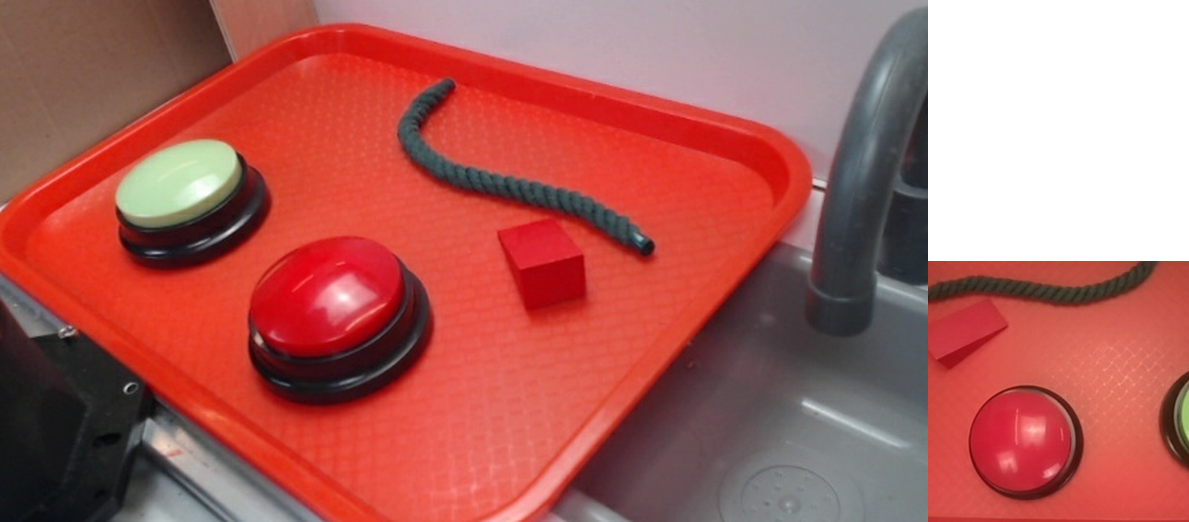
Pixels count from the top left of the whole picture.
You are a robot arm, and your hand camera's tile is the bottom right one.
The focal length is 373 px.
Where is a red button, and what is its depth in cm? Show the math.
Location: (1024, 438)
Edge pixels: (968, 442), (1081, 442)
Size in the image = 1081 - 968 = 113 px
Actual size ≈ 8.3 cm
Depth = focal length × actual size / size in the image = 373 × 8.3 / 113 = 27.4 cm
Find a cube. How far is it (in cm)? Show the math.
Location: (962, 331)
Edge pixels: (929, 352), (996, 307)
Size in the image = √((996 - 929)² + (352 - 307)²) = 81 px
Actual size ≈ 6.5 cm
Depth = focal length × actual size / size in the image = 373 × 6.5 / 81 = 29.9 cm
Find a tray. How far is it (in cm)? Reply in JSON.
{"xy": [1112, 517], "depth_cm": 29.2}
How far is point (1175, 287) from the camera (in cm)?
30.7
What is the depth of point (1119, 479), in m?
0.29
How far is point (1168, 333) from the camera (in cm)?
30.4
